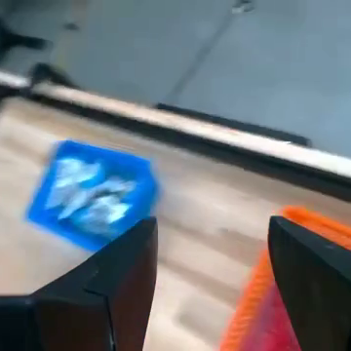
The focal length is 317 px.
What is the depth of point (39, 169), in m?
0.505
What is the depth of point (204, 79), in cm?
155.2
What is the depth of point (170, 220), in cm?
37.8
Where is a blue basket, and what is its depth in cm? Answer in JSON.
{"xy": [92, 193], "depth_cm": 38.2}
